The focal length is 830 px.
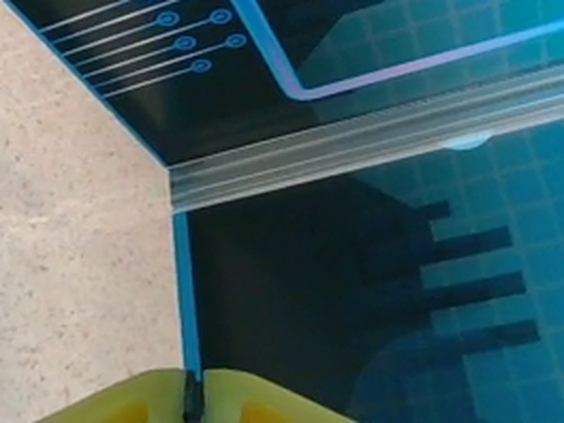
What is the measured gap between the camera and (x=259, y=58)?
723 mm

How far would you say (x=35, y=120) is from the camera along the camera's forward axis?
1.896 feet

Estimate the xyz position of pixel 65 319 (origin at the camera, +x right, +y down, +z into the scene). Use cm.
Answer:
(-14.7, 7.2, 56.0)

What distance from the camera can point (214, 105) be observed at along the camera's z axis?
2.556ft

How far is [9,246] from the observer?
19.98 inches

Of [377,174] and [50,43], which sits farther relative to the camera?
[377,174]

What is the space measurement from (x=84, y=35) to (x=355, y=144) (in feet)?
1.002

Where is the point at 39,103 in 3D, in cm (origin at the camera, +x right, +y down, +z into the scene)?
(-17.7, -7.8, 58.7)

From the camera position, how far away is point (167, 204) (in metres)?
0.809

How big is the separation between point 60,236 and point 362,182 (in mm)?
356

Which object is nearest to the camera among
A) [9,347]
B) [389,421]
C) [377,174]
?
[9,347]

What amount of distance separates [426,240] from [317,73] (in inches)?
7.38

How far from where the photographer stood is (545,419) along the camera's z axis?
72.5cm

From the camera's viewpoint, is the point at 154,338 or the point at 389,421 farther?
the point at 389,421

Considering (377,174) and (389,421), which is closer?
(389,421)

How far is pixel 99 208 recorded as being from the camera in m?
0.649

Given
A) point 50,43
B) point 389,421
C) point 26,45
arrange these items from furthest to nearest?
point 389,421 → point 50,43 → point 26,45

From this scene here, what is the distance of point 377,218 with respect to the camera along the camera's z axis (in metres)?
0.826

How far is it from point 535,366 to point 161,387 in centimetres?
70.0

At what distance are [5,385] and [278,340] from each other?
1.223 ft

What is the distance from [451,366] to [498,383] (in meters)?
0.040

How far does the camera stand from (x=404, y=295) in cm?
79.4

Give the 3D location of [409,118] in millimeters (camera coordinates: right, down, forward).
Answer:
(122, -92, 827)
